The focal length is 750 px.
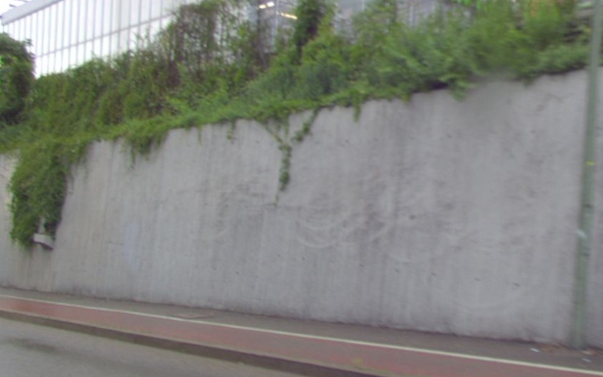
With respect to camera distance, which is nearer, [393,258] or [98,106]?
[393,258]

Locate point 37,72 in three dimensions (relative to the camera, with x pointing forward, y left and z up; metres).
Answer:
(29.04, 9.21, 3.96)

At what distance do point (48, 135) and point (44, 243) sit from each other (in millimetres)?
4964

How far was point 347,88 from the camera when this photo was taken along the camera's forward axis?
14.0m

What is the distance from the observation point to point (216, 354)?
14.8 meters

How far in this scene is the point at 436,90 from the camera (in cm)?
1117

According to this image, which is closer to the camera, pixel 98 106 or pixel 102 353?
pixel 102 353

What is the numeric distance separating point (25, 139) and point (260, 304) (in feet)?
56.8

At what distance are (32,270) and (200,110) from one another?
841 cm

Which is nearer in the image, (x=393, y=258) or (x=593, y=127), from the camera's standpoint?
(x=593, y=127)

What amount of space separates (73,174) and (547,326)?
15462 millimetres

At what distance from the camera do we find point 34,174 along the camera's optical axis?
23134mm

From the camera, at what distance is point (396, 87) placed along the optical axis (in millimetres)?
12287

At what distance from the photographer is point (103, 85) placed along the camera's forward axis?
76.6ft

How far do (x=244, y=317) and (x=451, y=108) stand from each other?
5709 mm

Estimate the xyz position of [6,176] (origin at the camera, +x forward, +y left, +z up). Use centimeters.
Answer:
(2594, 918, 31)

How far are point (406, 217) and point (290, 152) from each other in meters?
3.23

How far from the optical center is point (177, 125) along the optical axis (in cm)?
1773

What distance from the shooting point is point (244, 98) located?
17.4 meters

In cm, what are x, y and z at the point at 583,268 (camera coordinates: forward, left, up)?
(823, -324, -89)

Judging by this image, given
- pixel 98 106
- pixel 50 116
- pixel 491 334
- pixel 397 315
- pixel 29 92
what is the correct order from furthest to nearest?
pixel 29 92, pixel 50 116, pixel 98 106, pixel 397 315, pixel 491 334

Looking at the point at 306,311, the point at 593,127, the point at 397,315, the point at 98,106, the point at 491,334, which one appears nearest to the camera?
the point at 593,127

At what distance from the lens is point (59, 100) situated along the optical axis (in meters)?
25.4
